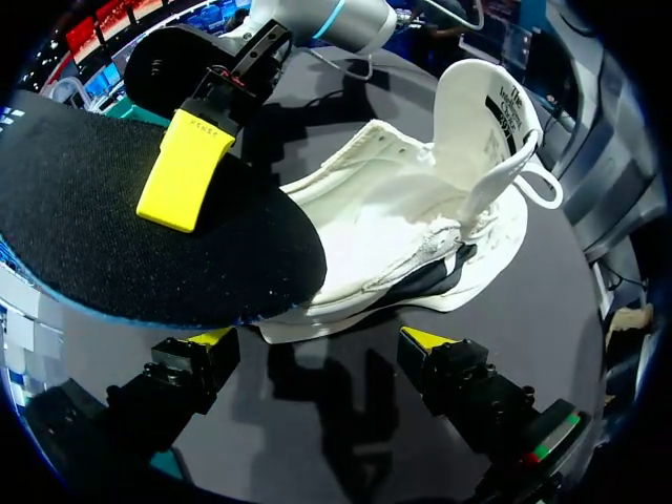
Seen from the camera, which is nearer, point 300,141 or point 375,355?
point 375,355

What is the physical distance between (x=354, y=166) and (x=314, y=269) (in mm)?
64

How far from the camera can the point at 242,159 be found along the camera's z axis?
0.278 metres

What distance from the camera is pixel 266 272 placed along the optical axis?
0.082 meters

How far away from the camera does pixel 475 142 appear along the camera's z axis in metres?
0.090

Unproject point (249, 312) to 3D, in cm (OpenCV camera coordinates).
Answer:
(-2.5, 1.9, 6.6)

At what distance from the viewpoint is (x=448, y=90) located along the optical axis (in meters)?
0.072

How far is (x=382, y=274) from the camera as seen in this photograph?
0.096 meters

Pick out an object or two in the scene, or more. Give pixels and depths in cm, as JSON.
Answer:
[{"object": "insole", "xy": [138, 231], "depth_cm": 4.7}]

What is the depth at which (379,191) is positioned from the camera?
0.478ft

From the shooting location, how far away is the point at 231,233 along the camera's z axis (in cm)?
7.8

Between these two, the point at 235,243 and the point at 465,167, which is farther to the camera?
the point at 465,167

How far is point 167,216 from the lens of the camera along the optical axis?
5.4 centimetres

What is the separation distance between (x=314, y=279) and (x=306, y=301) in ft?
0.037

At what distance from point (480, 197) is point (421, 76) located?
0.568 meters

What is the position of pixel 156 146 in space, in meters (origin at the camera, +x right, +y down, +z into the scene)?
(-0.068, -0.042, 0.061)

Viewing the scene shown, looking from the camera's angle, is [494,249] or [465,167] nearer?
[465,167]

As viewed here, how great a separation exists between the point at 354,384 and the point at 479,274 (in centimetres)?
13.6
